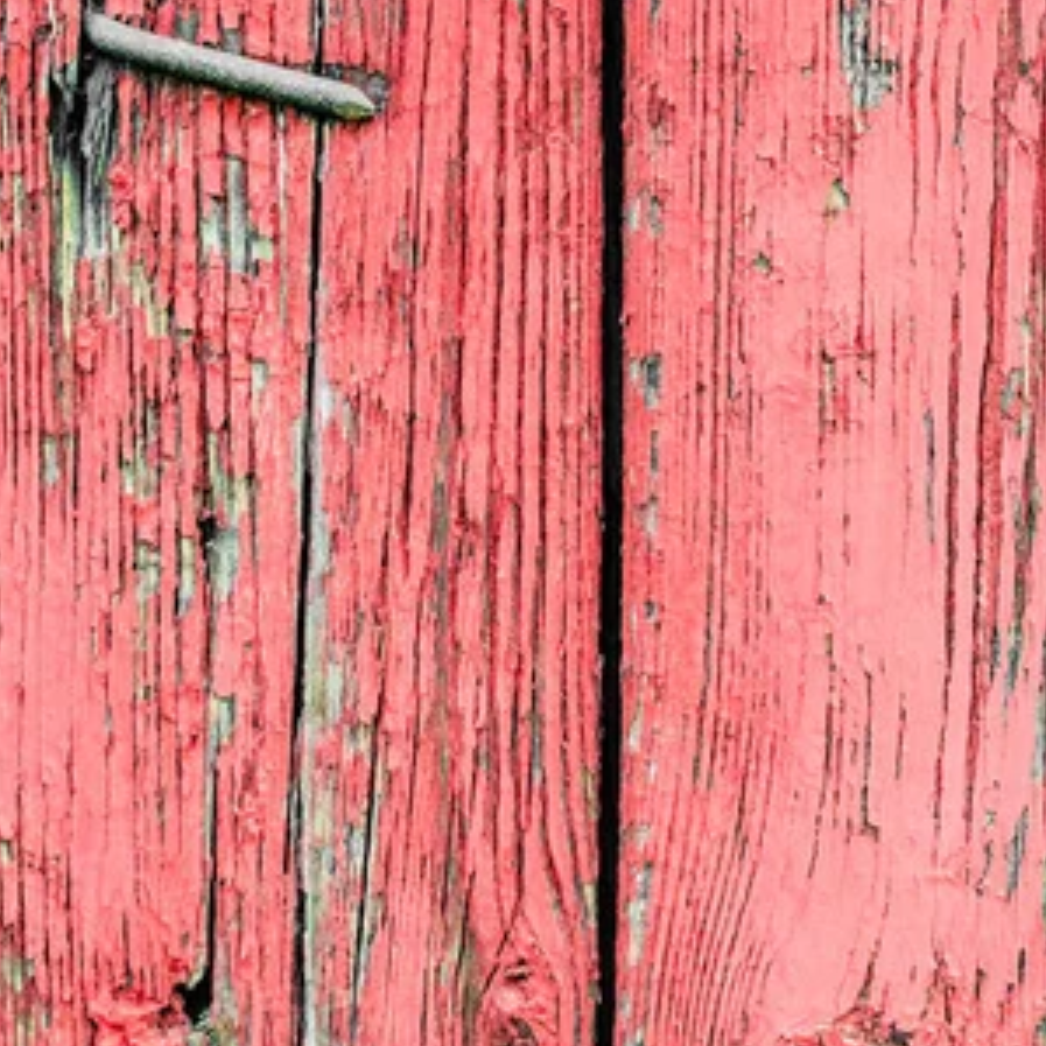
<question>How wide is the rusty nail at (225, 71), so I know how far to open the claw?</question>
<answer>About 0.6 cm</answer>
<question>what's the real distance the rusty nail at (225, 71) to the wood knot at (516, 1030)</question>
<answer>About 15.9 cm</answer>
